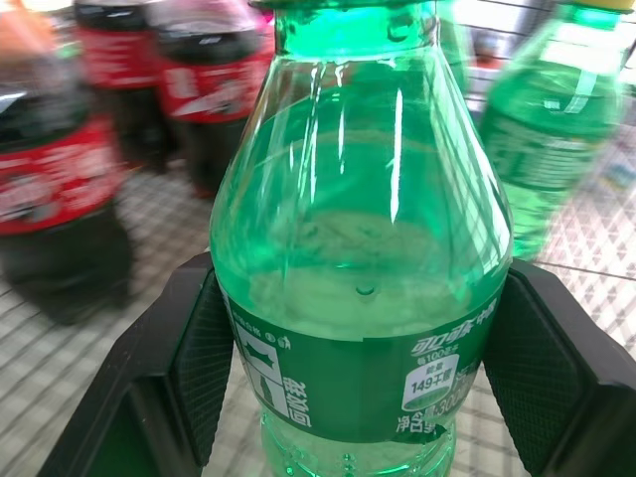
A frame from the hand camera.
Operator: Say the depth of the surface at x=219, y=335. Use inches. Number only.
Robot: 2.9
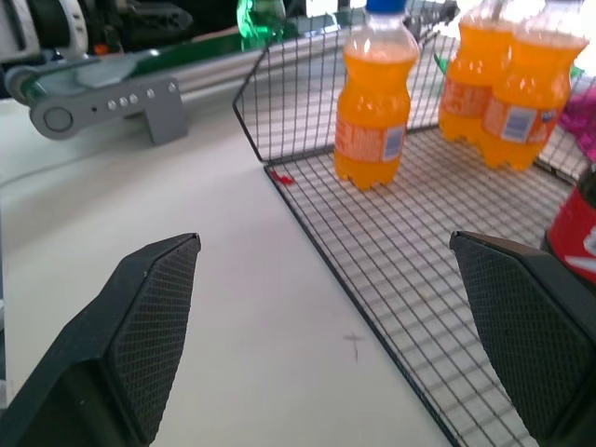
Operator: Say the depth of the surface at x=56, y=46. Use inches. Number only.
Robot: 12.7
